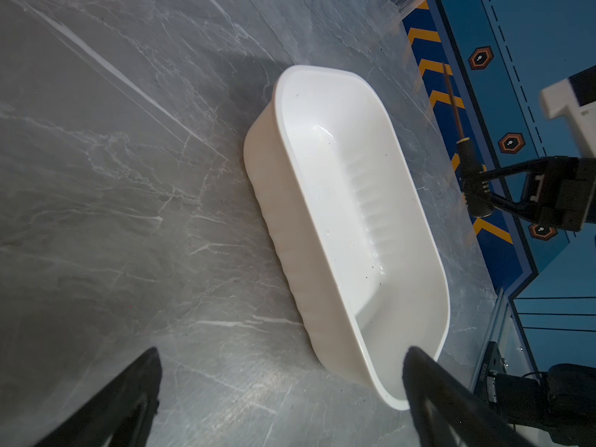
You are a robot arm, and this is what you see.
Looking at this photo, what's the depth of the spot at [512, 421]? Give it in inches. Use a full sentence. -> The camera sees the spot at [512, 421] at a depth of 16 inches.
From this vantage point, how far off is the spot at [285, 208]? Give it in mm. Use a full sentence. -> From the viewpoint of this photo, the spot at [285, 208] is 176 millimetres away.
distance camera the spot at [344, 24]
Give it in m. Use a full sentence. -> The spot at [344, 24] sits 0.39 metres from the camera.
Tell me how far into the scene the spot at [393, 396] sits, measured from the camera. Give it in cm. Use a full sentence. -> The camera sees the spot at [393, 396] at a depth of 17 centimetres.
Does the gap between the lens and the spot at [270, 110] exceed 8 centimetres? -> Yes.
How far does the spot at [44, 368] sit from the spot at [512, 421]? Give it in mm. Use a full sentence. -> The distance separating the spot at [512, 421] and the spot at [44, 368] is roughly 573 millimetres.
